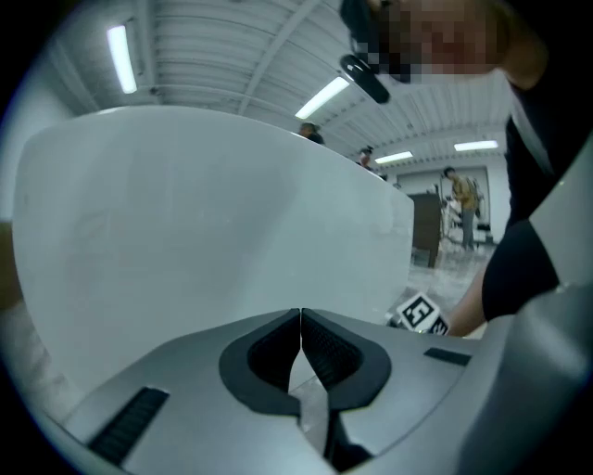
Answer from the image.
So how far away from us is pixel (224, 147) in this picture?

16.0 centimetres

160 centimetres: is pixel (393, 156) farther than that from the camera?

Yes

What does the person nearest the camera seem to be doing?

Handling or operating a gripper device

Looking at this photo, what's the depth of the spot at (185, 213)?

14.6 centimetres

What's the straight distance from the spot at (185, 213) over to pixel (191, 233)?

2.6 centimetres

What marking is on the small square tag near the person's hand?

It has a blocky black-and-white pattern, like a printed fiducial marker.

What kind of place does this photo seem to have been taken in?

It looks like a large indoor workspace with a pale ribbed ceiling and bright strip lights.

